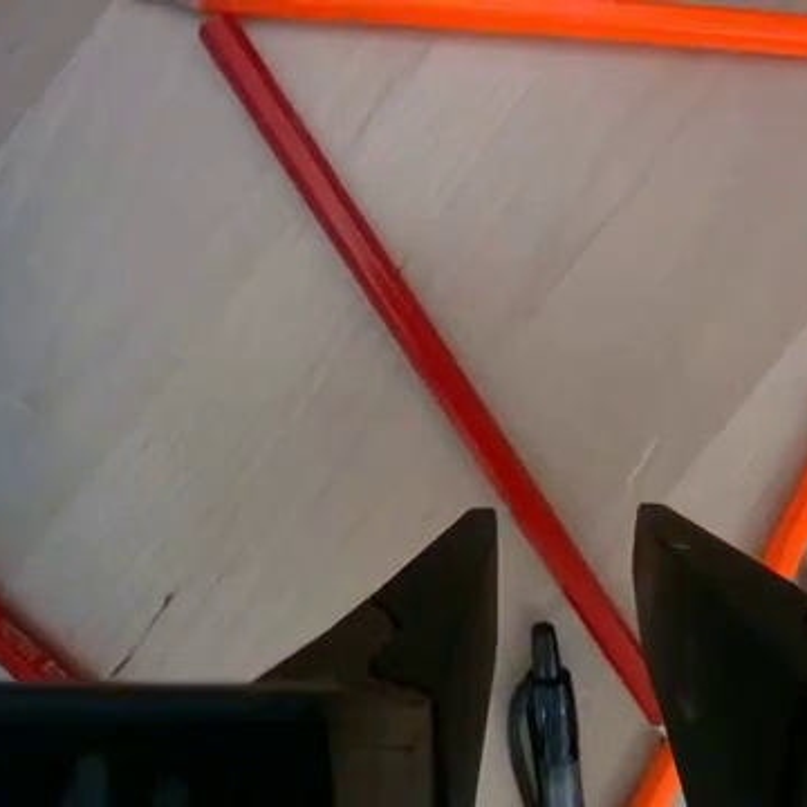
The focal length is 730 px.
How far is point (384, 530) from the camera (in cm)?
14.4
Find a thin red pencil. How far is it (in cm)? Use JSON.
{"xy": [234, 52], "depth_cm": 12.5}
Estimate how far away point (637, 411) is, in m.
0.147
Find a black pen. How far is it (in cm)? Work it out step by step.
Pixel: (543, 738)
Endpoints: (510, 719), (575, 713)
Size in the image = sqrt((575 - 510)^2 + (719 - 713)^2) = 65 px
Physical size: about 1.4 cm
Depth = focal length * physical size / size in the image = 730 * 1.4 / 65 = 15.7 cm
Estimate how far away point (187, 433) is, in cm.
13.6
